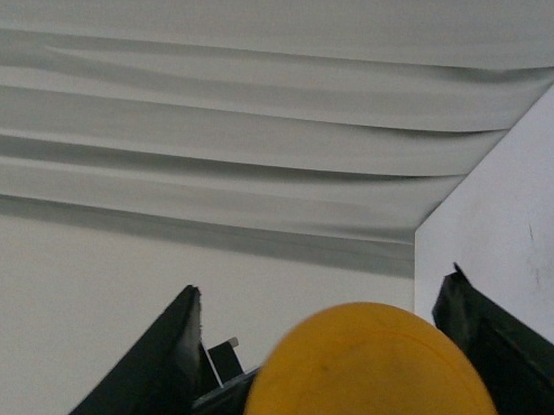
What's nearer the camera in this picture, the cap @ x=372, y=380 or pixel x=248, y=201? The cap @ x=372, y=380
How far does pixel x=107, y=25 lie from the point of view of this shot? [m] 0.377 metres
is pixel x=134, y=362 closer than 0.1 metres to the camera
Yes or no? Yes
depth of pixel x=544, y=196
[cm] 46.1 centimetres
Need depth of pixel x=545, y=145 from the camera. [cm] 46.5 centimetres
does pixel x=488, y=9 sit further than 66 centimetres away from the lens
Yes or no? No
